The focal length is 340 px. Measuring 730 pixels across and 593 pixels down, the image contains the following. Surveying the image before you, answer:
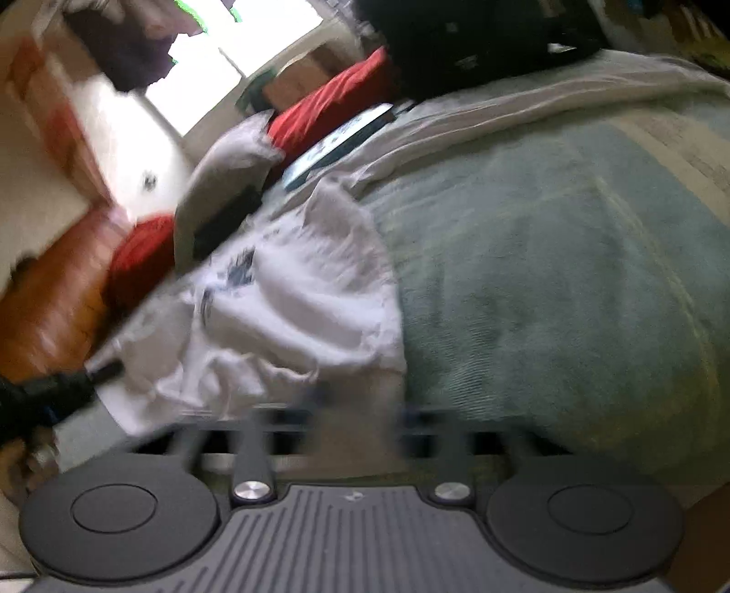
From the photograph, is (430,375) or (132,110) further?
(132,110)

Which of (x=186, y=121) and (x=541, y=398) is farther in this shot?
(x=186, y=121)

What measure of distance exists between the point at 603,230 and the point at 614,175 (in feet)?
0.18

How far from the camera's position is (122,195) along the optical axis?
1745 mm

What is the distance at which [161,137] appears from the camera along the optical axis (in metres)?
2.22

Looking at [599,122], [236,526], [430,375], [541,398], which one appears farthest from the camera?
[599,122]

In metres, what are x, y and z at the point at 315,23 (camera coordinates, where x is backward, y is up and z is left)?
(-1.787, 2.102, 0.274)

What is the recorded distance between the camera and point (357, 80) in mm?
722

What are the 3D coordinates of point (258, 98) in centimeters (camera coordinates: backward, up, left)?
(-169.1, 129.1, 56.9)

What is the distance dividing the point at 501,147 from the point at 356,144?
388 mm

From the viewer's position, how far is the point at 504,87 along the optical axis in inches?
14.87

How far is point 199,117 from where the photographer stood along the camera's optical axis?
2.29 m

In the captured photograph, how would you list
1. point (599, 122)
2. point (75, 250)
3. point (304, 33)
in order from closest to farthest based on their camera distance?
point (599, 122) < point (75, 250) < point (304, 33)

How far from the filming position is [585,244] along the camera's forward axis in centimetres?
14.6

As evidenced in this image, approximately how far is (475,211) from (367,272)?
0.09 metres

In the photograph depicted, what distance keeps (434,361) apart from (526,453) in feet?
0.33

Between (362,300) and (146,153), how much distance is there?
2712 millimetres

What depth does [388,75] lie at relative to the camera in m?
0.68

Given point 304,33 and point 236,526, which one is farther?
point 304,33

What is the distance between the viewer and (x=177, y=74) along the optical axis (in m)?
2.00

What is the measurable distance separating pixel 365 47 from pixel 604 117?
1.98m

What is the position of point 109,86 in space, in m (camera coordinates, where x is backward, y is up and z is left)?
(-1.771, 1.872, 2.012)

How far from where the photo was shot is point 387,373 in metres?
0.15
